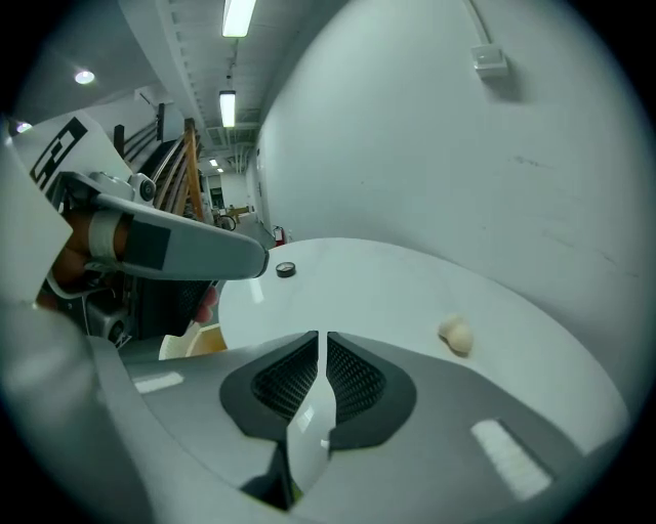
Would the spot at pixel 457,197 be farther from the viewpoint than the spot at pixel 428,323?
yes
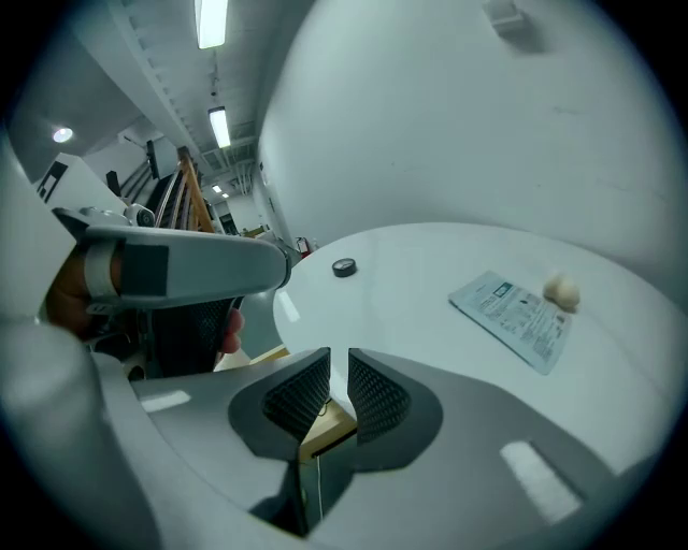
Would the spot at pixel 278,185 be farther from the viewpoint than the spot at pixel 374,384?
yes
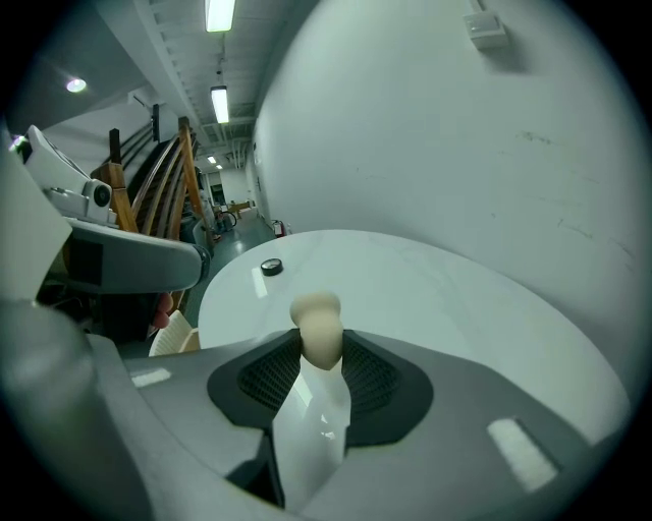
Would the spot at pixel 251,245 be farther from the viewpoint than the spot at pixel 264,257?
yes
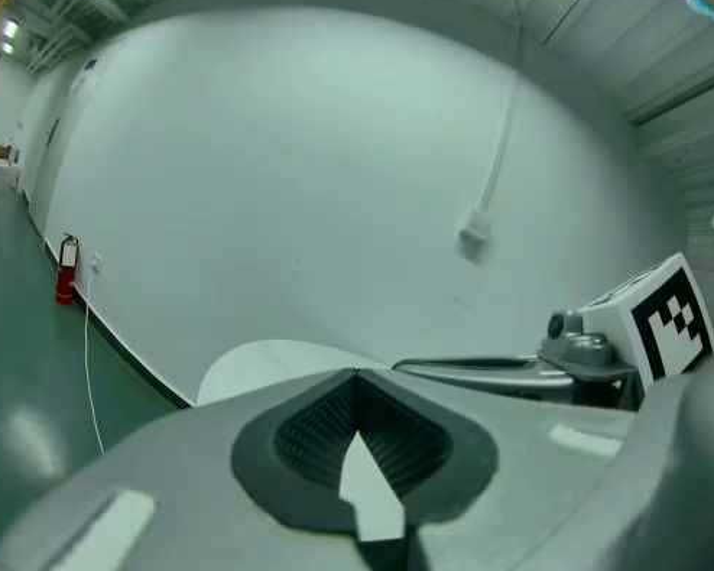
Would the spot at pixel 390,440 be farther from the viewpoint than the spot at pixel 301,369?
no
